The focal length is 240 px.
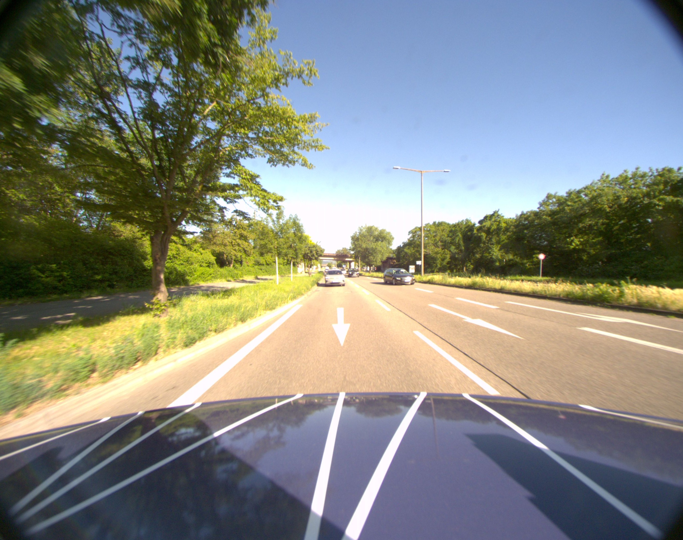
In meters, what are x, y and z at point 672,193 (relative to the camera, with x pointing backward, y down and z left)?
(-21.95, -7.26, -30.21)

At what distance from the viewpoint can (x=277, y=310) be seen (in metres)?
9.34

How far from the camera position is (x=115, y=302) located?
10959 millimetres

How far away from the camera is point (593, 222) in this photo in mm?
24284

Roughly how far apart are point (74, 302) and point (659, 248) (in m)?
42.7

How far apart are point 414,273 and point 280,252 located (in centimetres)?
5210

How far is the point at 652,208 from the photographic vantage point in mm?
21916

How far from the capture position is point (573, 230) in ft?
86.7

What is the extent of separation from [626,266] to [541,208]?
13147 millimetres

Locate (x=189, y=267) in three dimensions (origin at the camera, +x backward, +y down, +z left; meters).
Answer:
(-19.72, -0.39, 12.58)

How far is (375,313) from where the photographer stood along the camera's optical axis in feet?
33.5

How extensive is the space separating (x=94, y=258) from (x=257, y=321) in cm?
1181

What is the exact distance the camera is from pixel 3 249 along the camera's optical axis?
917cm

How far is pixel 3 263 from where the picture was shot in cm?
907

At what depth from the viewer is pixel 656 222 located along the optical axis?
71.0ft

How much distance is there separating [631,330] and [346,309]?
30.6 ft

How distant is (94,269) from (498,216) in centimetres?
5222

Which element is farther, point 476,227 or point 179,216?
point 476,227

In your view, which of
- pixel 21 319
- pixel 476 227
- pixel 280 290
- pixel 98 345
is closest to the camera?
pixel 98 345

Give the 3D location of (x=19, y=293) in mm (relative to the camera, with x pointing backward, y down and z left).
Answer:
(-9712, 825, 13114)

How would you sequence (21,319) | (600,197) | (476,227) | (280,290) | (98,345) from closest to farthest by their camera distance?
(98,345) < (21,319) < (280,290) < (600,197) < (476,227)

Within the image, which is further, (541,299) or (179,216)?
(541,299)

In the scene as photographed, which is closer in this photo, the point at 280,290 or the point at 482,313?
the point at 482,313
